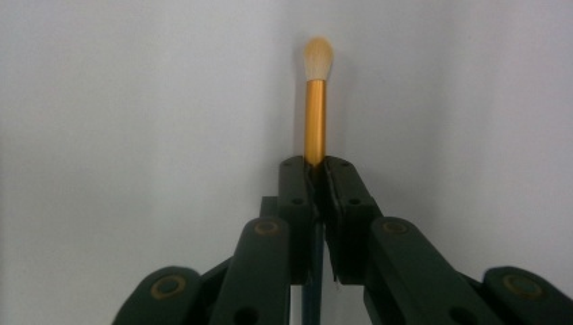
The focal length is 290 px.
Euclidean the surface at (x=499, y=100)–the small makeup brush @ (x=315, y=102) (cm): 7.2
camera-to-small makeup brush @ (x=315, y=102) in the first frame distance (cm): 9.2
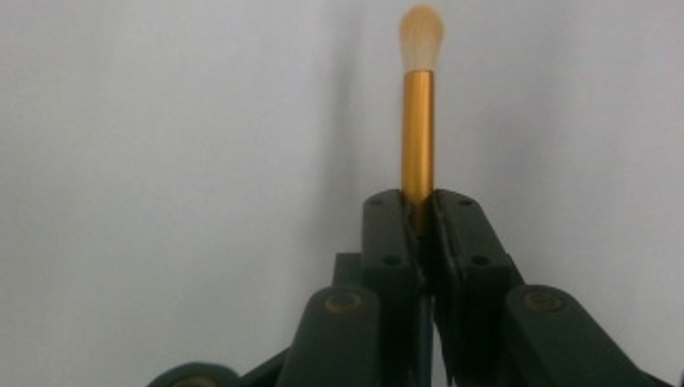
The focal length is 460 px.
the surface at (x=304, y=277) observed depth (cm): 12.1
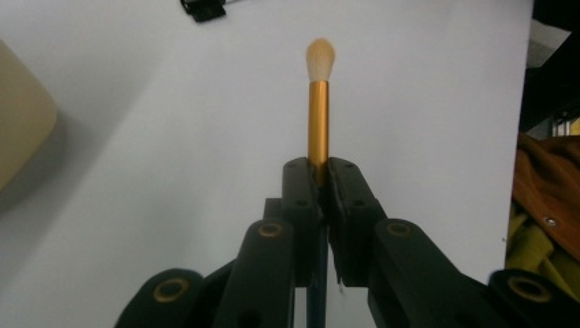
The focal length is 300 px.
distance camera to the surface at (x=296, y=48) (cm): 21.4
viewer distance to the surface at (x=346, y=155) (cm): 19.4
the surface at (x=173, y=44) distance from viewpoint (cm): 19.3
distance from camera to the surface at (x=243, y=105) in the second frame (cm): 12.1
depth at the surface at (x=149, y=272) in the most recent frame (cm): 14.6
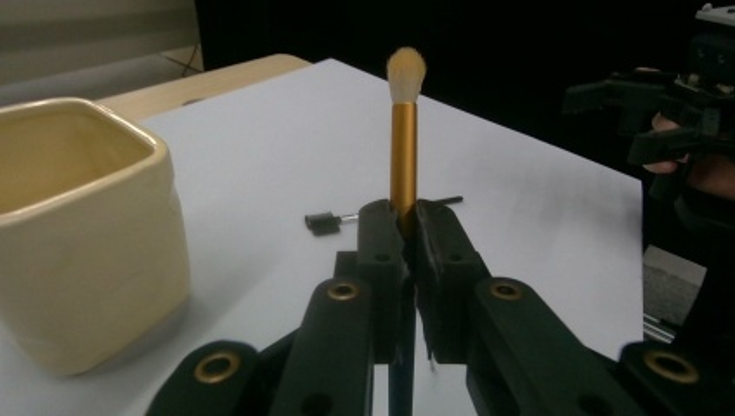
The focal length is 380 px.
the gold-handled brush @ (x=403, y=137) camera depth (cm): 9.0
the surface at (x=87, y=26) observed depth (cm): 127.1
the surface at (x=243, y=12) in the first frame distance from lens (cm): 9.8
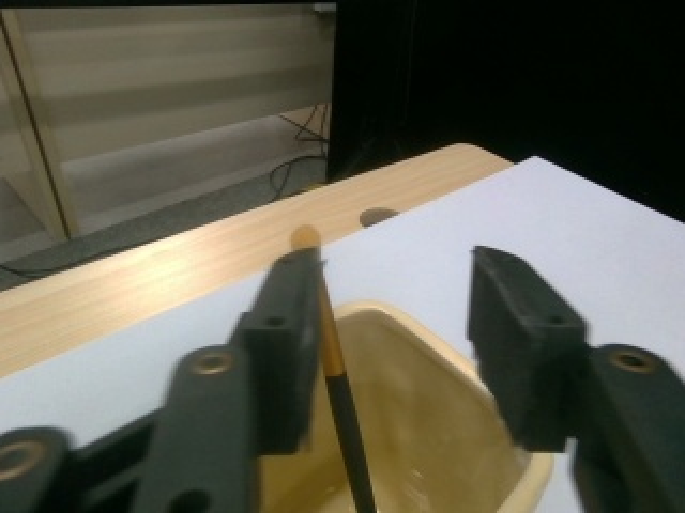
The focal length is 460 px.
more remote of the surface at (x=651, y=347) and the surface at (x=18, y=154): surface at (x=18, y=154)
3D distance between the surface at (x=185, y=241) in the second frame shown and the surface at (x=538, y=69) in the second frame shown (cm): 10.8
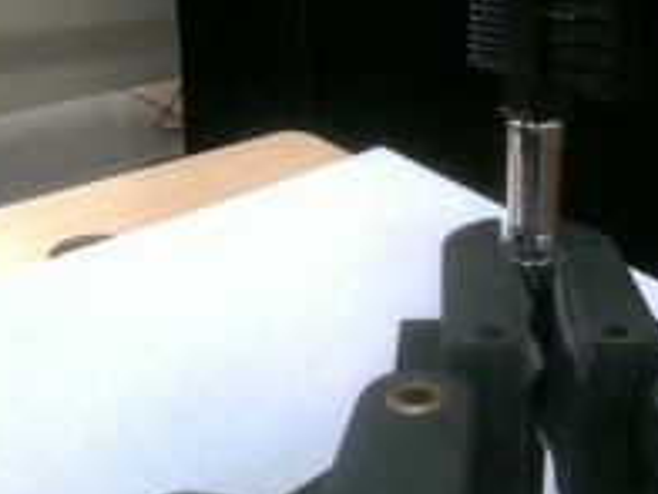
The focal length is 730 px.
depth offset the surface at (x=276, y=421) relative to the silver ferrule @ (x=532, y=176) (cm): 25.6
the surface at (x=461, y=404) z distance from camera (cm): 6.9
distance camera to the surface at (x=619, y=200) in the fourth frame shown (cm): 44.4
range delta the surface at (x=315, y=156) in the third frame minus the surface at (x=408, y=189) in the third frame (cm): -10.3
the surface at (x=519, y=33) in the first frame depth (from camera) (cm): 10.5
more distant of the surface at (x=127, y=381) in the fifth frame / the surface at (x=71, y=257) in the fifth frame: surface at (x=71, y=257) in the fifth frame
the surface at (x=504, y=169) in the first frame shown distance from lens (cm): 11.1
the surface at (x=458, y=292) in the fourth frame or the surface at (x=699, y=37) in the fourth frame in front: surface at (x=458, y=292) in the fourth frame
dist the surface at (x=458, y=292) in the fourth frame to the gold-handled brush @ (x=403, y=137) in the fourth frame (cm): 4.0
